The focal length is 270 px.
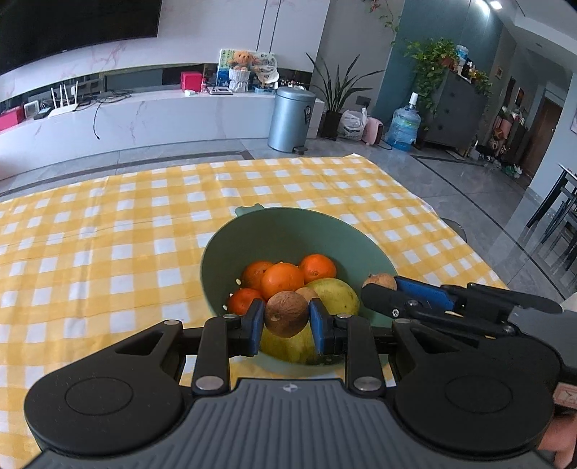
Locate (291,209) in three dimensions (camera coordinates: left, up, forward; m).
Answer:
(-0.003, 0.037, 0.318)

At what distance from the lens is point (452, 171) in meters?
2.28

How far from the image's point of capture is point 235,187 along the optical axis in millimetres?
481

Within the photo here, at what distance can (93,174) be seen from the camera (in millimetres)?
1133

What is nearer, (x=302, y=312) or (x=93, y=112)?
(x=302, y=312)

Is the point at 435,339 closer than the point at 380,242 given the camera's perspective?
Yes

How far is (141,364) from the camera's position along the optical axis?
0.06m

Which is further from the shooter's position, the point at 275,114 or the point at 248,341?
the point at 275,114

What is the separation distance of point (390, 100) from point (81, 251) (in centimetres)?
274.7

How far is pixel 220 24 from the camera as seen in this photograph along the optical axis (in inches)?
50.77

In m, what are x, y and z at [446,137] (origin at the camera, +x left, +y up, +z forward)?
(-1.811, 1.200, 2.569)

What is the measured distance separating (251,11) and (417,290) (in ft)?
6.46

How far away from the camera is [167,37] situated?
47.14 inches

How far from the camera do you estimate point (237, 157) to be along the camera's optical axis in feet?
4.89

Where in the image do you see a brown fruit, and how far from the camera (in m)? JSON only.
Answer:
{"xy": [286, 313], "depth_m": 0.135}

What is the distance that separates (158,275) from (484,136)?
15.932 ft

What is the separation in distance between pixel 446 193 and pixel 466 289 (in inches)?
78.89

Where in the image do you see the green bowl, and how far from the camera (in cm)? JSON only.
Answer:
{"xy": [253, 235], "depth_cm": 30.5}

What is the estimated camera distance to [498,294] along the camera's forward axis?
14.6 cm
